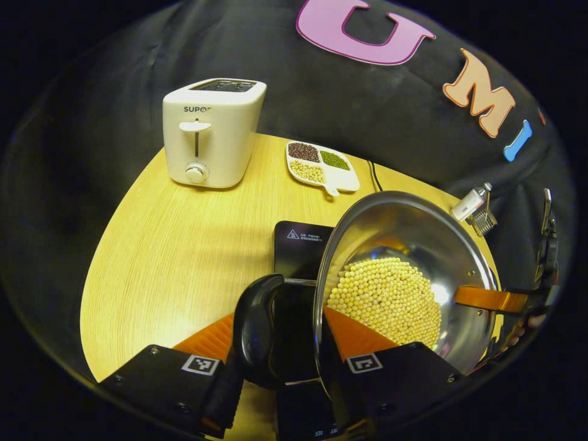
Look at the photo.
Q: Relative to the white toaster @ column 212, row 131, how far back does the surface at column 373, row 87 sit, in cm? Roughly is fine. Reply in plain English.
A: The surface at column 373, row 87 sits 12 centimetres further back.
Q: What is the distance between the table @ column 173, row 245 and the surface at column 212, row 289, measured point to point, in cm? Roughly is fine. Reply in plain English.
A: Looks like 8 centimetres.
Q: How far is it from the white toaster @ column 212, row 131 over to the surface at column 192, row 124, in cm? Roughly is fine. Reply in plain English.
A: Estimated: 3 centimetres.
Q: Estimate depth: the black induction cooktop @ column 300, row 244. In cm, please. Roughly is fine. Reply in plain English.
A: It's roughly 21 centimetres from the lens.
Q: I wonder if the surface at column 263, row 238 is further away from the camera than the surface at column 367, row 329. Return a boolean.
A: True
